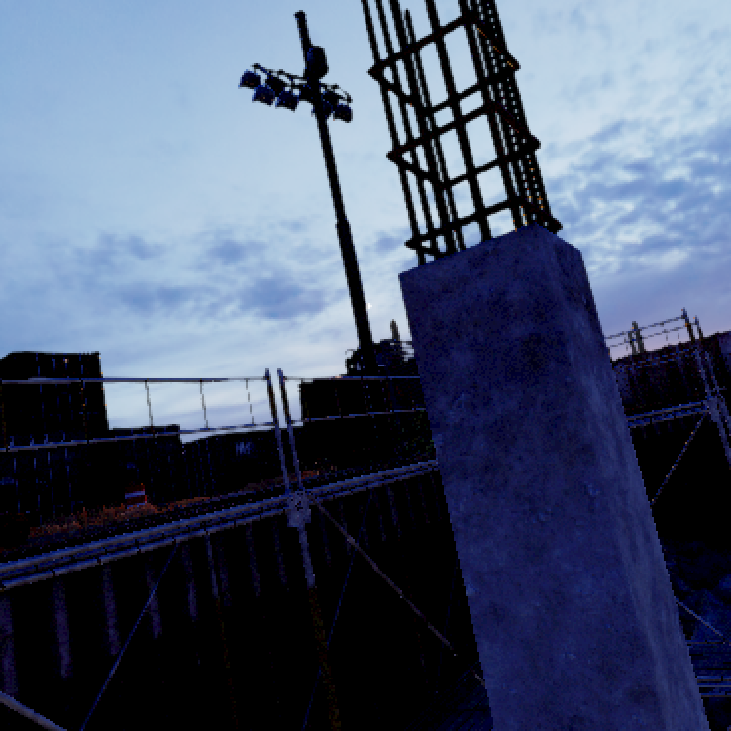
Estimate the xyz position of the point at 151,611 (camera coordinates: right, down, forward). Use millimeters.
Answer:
(-2277, 2652, 7289)

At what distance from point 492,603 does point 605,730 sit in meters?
0.53

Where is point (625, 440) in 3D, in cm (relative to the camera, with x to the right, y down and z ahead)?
(106, 30, 250)

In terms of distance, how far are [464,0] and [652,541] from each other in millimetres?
2302

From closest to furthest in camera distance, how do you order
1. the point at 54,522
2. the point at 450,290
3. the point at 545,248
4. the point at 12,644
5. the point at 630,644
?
1. the point at 630,644
2. the point at 545,248
3. the point at 450,290
4. the point at 12,644
5. the point at 54,522

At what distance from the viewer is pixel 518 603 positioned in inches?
89.1

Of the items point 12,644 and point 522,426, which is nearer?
point 522,426

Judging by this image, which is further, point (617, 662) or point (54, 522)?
point (54, 522)

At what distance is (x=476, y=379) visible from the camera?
2.36 metres

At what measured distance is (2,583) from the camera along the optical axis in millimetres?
4668

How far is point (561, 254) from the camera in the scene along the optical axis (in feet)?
7.98

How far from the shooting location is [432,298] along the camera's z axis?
8.12 feet

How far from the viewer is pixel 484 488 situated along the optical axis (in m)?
2.34

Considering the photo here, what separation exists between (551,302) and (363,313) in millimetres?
12474

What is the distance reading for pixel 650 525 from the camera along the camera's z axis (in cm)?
248

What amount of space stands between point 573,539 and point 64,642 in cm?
598

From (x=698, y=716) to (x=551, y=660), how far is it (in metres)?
0.69

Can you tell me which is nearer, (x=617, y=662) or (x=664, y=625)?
(x=617, y=662)

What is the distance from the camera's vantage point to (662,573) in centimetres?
245

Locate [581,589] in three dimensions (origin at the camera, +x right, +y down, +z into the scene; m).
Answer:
(0.74, 0.76, 2.13)

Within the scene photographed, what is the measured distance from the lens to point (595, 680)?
210cm

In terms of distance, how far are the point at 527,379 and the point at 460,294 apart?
1.39ft

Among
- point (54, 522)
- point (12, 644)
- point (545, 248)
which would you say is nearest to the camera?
point (545, 248)
